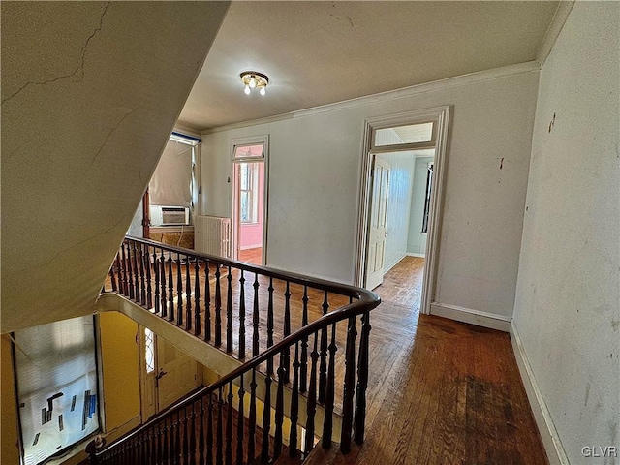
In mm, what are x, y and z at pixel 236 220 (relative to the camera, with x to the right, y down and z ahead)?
(-1384, -229, 4855)

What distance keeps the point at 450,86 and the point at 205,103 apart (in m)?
3.06

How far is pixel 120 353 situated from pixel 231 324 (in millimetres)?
3123

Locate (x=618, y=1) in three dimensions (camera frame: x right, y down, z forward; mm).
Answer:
(1256, -941, 1045)

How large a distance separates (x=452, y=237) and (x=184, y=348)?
2938mm

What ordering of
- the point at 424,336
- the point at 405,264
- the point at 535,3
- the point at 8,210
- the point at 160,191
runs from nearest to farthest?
the point at 8,210
the point at 535,3
the point at 424,336
the point at 160,191
the point at 405,264

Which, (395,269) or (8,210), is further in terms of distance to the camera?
(395,269)

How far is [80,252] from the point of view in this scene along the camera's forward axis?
1.88m

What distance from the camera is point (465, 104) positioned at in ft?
8.54

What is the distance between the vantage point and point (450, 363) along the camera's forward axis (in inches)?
79.6

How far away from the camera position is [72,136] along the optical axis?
115 cm

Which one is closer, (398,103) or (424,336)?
(424,336)

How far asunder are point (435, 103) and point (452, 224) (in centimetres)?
131

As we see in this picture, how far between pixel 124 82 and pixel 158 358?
466cm

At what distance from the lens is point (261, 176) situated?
7.41 metres

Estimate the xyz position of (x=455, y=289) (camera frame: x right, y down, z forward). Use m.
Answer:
(1.57, 0.61, 2.76)

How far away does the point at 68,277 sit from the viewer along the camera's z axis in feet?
7.14

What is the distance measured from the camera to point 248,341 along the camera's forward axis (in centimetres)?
226

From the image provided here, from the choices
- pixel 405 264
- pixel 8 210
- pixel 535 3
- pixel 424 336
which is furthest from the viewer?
pixel 405 264

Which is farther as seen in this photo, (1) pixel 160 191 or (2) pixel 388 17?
(1) pixel 160 191

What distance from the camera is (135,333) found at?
13.4ft

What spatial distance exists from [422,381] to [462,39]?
2.59 metres

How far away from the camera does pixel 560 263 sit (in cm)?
140
